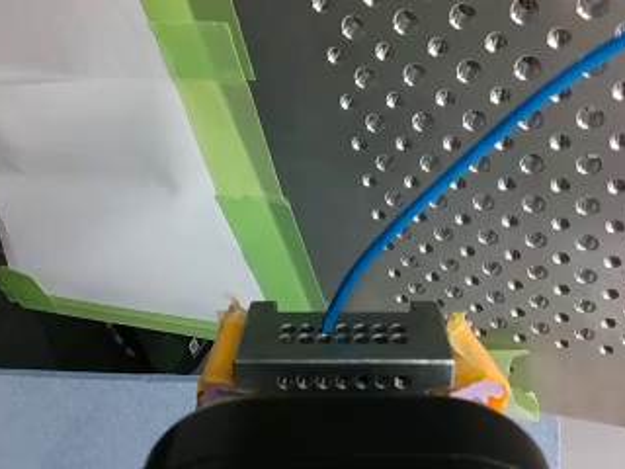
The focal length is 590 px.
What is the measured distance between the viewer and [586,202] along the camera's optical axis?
0.230 meters

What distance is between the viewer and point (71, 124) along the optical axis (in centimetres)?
33.2

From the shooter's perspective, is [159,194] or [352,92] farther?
[159,194]

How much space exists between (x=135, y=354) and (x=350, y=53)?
2.599 feet

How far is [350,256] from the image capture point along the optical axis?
1.009 feet

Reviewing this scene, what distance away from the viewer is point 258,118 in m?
0.266

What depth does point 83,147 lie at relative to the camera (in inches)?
13.47

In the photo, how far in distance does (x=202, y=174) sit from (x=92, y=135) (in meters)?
0.070

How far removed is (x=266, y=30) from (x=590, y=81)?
0.394 feet

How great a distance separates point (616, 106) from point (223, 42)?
5.94 inches

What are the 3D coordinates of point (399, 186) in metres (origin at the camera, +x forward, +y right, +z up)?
(0.261, 0.039, 0.021)

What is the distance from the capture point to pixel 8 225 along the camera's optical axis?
18.48 inches

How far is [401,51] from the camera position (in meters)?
0.216

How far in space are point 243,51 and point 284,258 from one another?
0.412 feet

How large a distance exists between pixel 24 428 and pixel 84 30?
1.282 ft

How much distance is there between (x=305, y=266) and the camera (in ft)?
1.082

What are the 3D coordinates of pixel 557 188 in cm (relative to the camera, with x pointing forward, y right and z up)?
(23.1, 9.7, 1.8)

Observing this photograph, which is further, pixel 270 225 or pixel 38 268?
pixel 38 268

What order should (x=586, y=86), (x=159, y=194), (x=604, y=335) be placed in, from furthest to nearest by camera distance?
(x=159, y=194)
(x=604, y=335)
(x=586, y=86)

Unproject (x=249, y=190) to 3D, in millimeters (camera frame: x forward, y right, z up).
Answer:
(303, -32, 22)

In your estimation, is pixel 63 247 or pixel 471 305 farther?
pixel 63 247

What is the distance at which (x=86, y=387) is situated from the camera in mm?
463

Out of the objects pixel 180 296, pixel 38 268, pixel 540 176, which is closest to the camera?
pixel 540 176
